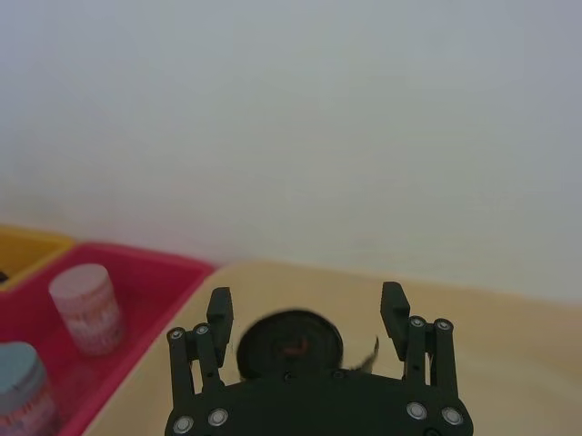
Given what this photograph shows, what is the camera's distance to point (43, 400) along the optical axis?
259mm

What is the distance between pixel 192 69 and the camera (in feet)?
0.99

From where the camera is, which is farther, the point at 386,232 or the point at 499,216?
the point at 386,232

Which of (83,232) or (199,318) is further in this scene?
(83,232)

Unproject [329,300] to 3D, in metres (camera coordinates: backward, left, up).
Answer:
(-0.359, -0.037, -0.083)

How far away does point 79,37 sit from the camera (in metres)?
0.32

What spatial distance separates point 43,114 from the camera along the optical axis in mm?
370

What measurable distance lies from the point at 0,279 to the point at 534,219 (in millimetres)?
522

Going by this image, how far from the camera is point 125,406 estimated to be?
24.0 centimetres

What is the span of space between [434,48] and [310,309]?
10.18 inches

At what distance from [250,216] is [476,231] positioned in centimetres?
20.4

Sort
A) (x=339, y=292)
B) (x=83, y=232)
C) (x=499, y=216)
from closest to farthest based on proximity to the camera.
(x=499, y=216) → (x=339, y=292) → (x=83, y=232)

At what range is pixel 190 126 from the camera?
328mm

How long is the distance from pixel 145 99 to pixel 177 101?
0.03 meters

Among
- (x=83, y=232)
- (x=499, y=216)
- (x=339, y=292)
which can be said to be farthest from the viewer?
(x=83, y=232)

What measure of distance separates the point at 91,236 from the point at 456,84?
1.374 feet

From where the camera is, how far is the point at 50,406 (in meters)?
0.27

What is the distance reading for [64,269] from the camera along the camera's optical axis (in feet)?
1.27

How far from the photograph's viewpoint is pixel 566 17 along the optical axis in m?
0.21

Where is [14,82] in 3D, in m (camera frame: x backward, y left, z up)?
(-0.360, 0.284, 0.138)

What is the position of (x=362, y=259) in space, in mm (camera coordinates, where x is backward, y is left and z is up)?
(-340, -66, -39)

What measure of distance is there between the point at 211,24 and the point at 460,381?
14.63 inches

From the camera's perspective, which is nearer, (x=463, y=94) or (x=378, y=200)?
(x=463, y=94)
